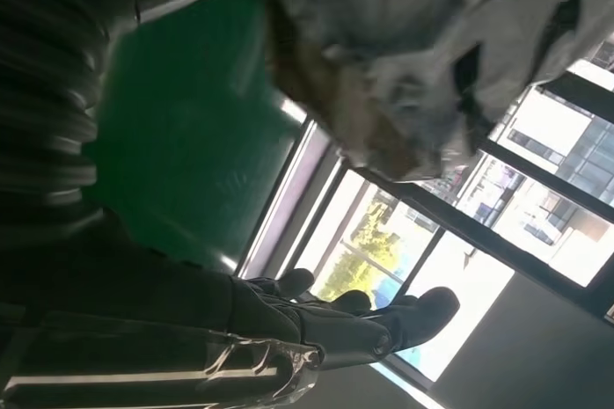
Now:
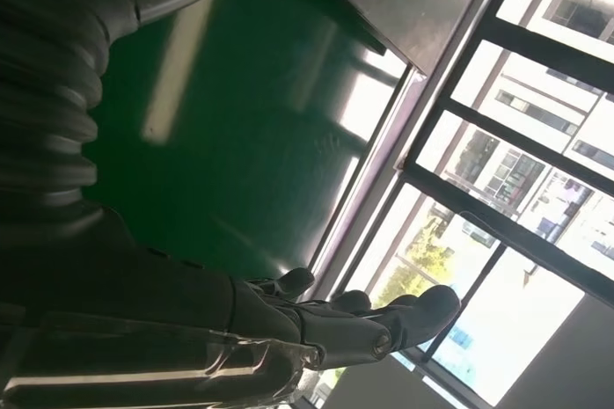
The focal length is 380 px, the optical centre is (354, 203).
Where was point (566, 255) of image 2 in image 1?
[501, 238]
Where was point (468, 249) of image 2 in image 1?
[413, 234]
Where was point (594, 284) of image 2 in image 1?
[524, 264]
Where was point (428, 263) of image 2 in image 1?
[375, 249]
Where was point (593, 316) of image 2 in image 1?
[522, 291]
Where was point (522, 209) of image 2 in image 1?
[461, 195]
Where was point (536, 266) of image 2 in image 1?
[474, 249]
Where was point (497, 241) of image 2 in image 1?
[437, 226]
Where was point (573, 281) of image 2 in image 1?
[506, 261]
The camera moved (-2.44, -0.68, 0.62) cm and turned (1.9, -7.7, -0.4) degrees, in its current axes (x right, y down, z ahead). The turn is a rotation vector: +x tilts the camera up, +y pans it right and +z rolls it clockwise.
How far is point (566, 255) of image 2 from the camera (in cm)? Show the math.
In image 1: (501, 238)
Lens distortion: small
Without the rotation = (501, 238) rotated by (-1.9, 7.7, 0.4) degrees = (564, 255)
Parallax in x = 564 - 566 = -2 px, too small to triangulate
Depth ≈ 223.8 cm
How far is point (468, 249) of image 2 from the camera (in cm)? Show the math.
In image 1: (413, 234)
Lens distortion: small
Without the rotation = (413, 234) rotated by (-1.9, 7.7, 0.4) degrees = (467, 249)
Parallax in x = 467 - 468 = -1 px, too small to triangulate
Depth ≈ 256.0 cm
